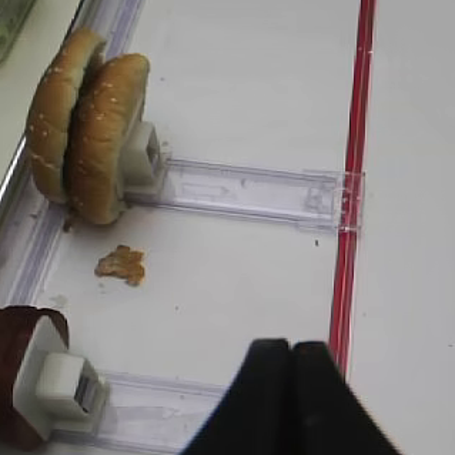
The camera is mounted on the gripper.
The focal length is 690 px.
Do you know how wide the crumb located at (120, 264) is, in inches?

Maybe 0.8 in.

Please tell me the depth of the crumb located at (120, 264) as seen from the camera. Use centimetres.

Around 30.1 cm.

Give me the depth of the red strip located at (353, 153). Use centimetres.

Approximately 34.0 cm.

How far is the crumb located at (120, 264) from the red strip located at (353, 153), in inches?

Approximately 4.8 in.

